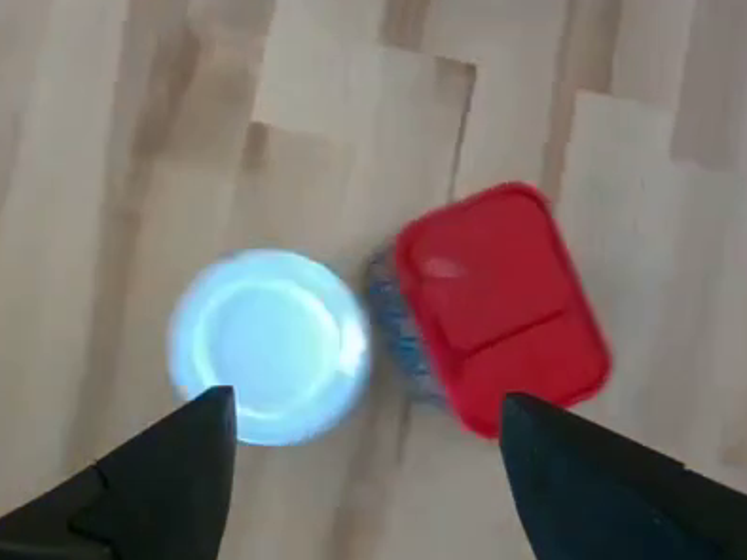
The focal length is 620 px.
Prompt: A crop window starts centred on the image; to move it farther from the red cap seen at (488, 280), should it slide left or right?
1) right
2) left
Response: 2) left

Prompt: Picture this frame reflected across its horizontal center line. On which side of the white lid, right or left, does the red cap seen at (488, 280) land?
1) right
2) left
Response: 1) right

